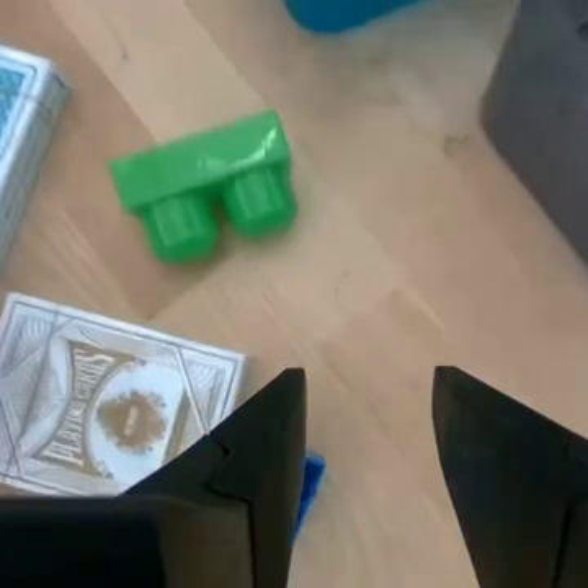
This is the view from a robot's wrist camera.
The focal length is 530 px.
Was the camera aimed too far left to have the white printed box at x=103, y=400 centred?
no
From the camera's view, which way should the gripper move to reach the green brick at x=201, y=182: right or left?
left
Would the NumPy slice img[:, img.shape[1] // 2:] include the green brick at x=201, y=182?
no
